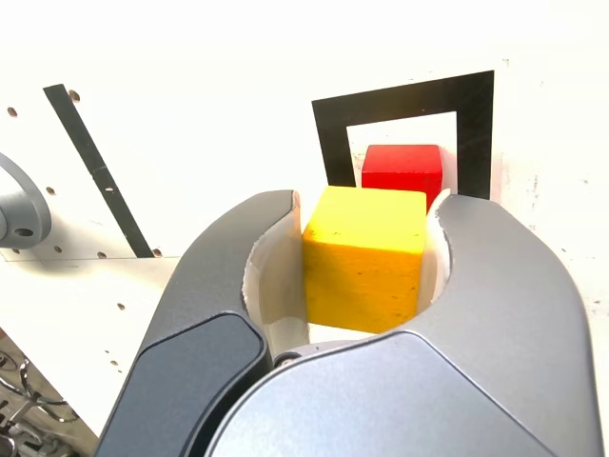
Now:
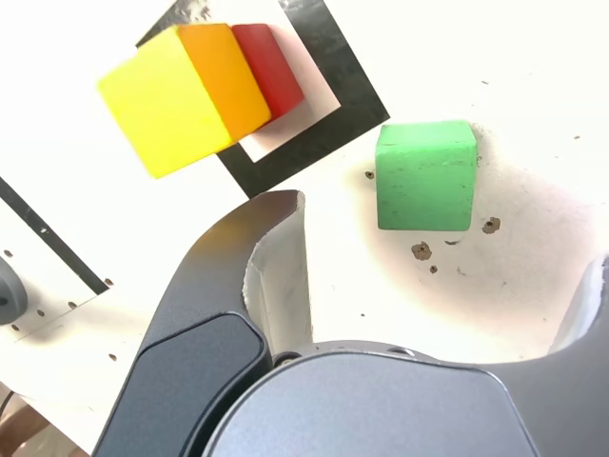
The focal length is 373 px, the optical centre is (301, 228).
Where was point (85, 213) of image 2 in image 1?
[167, 194]
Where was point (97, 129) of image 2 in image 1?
[227, 140]
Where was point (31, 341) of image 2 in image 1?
[30, 267]
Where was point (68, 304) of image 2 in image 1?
[98, 253]
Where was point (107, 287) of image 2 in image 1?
[153, 255]
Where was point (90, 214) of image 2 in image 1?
[173, 197]
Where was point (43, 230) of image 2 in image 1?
[108, 189]
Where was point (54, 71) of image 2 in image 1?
[211, 78]
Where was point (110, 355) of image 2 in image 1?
[119, 304]
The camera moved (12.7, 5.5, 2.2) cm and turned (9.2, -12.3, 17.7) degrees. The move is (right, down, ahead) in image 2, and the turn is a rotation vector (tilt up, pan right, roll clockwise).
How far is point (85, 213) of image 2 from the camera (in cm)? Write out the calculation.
In image 1: (167, 194)
Lens distortion: small
Corrected for the turn = (167, 194) rotated by (-9.2, 12.3, -17.7) degrees = (256, 282)
Shift in x = 256 - 85 = 171 px
Pixels from centre = 256 - 301 = -45 px
Depth = (focal length * move right - pixels from centre * move ahead) / shift = (373 * 12.7 - (-45) * 2.2) / 171 = (4737.1 - (-99)) / 171 = 4836.1 / 171 = 28.3 cm
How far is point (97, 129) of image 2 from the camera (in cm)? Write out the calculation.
In image 1: (227, 140)
Lens distortion: small
Corrected for the turn = (227, 140) rotated by (-9.2, 12.3, -17.7) degrees = (295, 215)
Shift in x = 295 - 97 = 198 px
Pixels from centre = 295 - 301 = -6 px
Depth = (focal length * move right - pixels from centre * move ahead) / shift = (373 * 12.7 - (-6) * 2.2) / 198 = (4737.1 - (-13.2)) / 198 = 4750.3 / 198 = 24.0 cm
